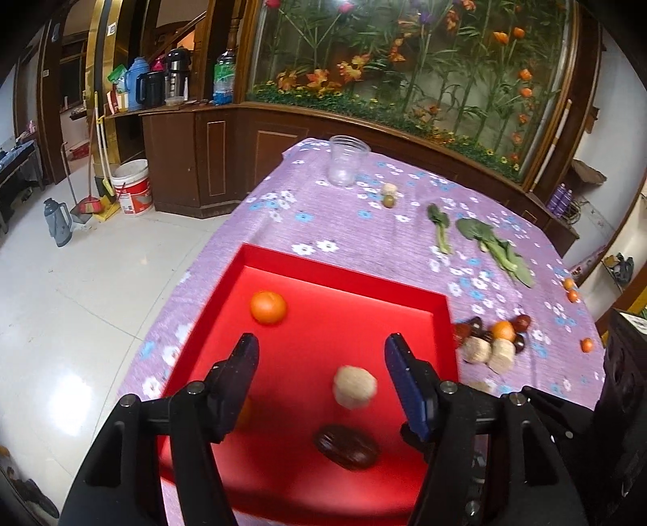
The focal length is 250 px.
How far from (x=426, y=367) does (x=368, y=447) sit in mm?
104

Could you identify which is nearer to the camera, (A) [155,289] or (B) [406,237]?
(B) [406,237]

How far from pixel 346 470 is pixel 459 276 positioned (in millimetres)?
305

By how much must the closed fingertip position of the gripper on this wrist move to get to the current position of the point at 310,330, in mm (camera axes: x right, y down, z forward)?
(-11, 21, 103)

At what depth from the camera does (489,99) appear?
0.906 m

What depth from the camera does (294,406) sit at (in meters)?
0.180

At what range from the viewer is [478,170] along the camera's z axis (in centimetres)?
112.7

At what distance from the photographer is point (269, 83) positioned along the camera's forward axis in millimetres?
1049

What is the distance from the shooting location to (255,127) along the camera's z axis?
116.7 centimetres

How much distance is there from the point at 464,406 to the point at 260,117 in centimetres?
143.0

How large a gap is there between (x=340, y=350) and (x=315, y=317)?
4.2cm

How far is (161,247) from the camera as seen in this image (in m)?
1.241

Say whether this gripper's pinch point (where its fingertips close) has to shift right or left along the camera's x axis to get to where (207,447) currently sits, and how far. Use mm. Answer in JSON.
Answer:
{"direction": "left", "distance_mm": 31}

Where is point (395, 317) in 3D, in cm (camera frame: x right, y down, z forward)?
(8.1, 4.9, 26.3)

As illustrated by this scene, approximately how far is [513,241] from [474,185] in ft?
2.996

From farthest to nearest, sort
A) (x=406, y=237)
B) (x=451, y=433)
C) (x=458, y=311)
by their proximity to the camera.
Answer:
(x=406, y=237) > (x=458, y=311) > (x=451, y=433)

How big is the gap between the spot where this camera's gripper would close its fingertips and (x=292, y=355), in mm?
95

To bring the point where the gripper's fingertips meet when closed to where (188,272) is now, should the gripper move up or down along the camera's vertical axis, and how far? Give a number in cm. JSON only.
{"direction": "up", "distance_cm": 3.5}

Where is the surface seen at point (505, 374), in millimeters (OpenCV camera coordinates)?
(230, 128, 230)

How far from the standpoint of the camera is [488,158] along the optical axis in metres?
1.120

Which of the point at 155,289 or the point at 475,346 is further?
the point at 155,289

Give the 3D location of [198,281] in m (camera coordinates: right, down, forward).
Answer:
(-0.135, 0.009, 0.248)

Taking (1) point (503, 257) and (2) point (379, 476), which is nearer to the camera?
(2) point (379, 476)

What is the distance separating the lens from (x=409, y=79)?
946 mm

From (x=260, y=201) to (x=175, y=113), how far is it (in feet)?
3.868

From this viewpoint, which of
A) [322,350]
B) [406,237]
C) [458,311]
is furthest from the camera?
[406,237]

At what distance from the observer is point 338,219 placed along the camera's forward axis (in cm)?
37.7
